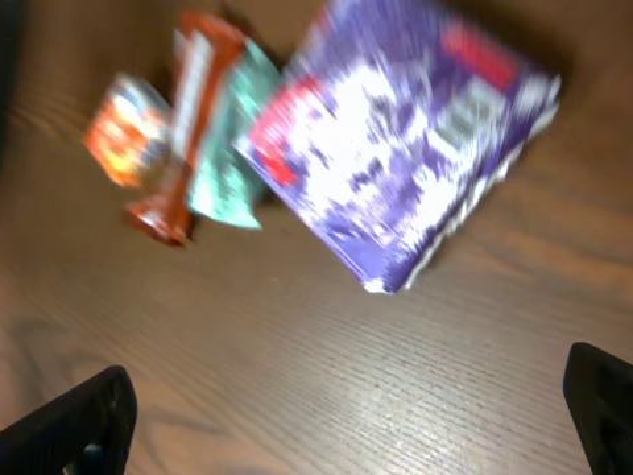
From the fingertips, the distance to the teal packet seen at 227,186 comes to 20.2 cm.
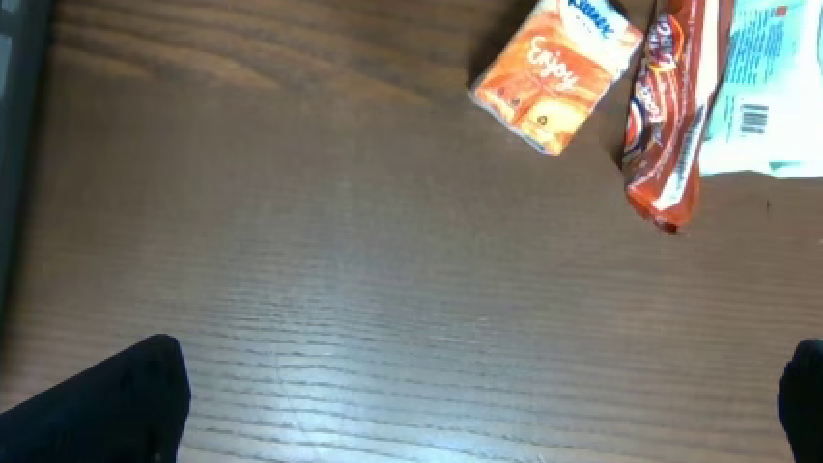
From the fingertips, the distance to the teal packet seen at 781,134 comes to 24.8 cm.
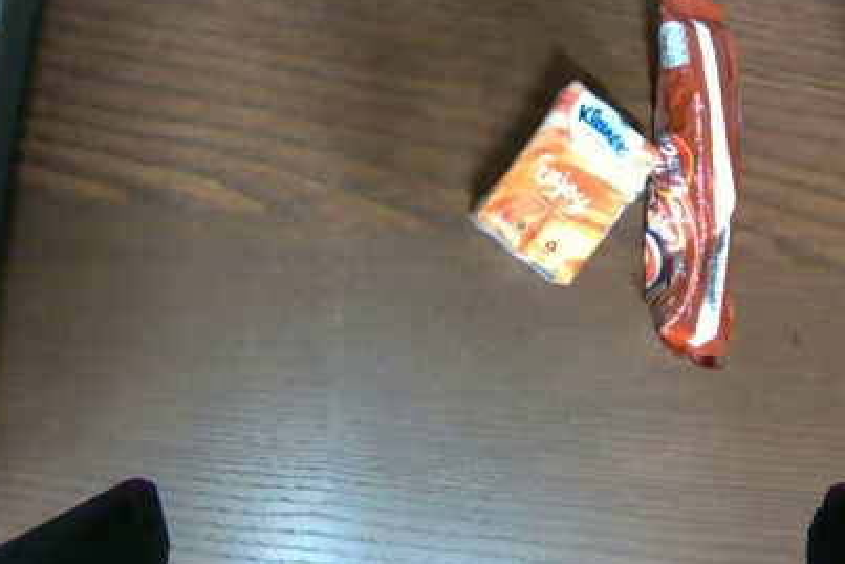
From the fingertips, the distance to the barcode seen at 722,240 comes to 23.9 cm.
